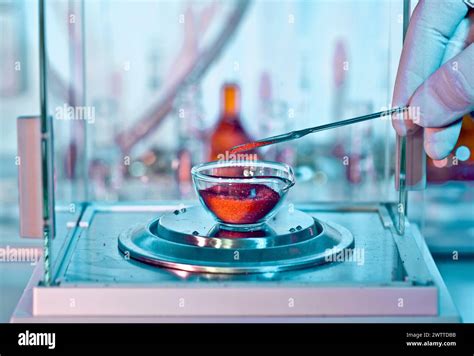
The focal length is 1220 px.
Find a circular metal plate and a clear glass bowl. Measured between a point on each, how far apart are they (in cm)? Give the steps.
Circular metal plate: pixel (234, 249), depth: about 66.0 cm
Clear glass bowl: pixel (242, 191), depth: about 68.5 cm
Difference across the image: about 3.1 cm
Depth difference = 68.5 - 66.0 = 2.5 cm
Total distance = sqrt(difference across the image^2 + depth difference^2) = sqrt(3.1^2 + 2.5^2) = 4.0 cm
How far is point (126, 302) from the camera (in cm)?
62.2
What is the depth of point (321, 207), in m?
0.81
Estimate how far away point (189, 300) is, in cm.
62.1
